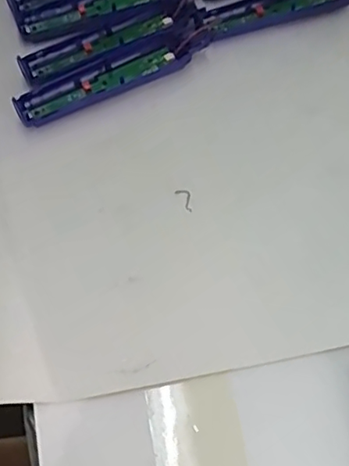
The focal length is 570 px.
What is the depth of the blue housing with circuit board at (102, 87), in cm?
48.9
